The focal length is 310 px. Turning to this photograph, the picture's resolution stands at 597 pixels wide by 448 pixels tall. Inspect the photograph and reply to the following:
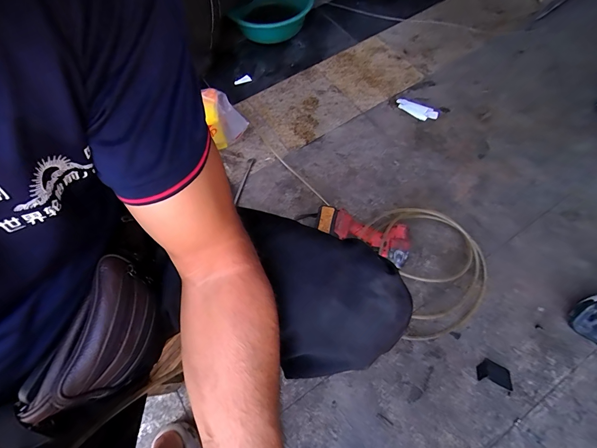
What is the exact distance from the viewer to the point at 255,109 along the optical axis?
110.8cm

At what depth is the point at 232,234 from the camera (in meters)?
0.293

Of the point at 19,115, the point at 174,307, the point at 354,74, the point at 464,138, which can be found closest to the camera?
the point at 19,115

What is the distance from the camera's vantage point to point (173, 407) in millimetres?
731

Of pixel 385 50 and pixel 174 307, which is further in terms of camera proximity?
pixel 385 50

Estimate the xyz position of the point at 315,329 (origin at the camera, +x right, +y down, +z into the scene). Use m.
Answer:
(0.016, 0.106, 0.314)

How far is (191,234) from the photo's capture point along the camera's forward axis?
0.864 feet

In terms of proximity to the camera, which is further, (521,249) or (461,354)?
(521,249)

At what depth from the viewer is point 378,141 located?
1032 millimetres

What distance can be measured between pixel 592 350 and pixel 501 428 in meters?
0.301

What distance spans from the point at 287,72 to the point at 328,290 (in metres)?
1.108

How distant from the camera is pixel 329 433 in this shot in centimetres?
69.7

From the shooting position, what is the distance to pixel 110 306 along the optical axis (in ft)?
1.077

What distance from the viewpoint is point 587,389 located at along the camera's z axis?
72.4 centimetres

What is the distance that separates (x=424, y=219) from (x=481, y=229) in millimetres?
187

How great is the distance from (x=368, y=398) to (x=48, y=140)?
0.772 m

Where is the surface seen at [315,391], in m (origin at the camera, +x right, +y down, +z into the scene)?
(0.039, 0.391, 0.736)

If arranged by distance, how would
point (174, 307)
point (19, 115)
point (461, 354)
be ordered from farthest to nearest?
1. point (461, 354)
2. point (174, 307)
3. point (19, 115)

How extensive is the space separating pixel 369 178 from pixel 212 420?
0.812m

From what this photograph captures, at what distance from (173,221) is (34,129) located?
0.337ft

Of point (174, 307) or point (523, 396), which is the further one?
point (523, 396)

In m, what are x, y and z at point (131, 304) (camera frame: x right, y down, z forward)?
(-0.184, 0.089, 0.348)

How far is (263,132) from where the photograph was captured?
1.069 metres
